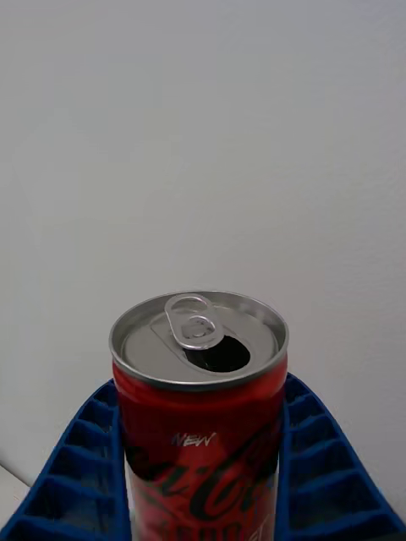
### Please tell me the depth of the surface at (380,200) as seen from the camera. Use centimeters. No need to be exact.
18

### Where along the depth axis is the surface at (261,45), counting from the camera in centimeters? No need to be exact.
18

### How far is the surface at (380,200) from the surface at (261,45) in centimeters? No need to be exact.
11

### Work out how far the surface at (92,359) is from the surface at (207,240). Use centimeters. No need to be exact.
19

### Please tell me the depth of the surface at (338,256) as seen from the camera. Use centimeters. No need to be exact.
20

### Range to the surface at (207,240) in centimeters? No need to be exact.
24

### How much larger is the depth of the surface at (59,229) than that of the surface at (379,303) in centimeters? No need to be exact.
11

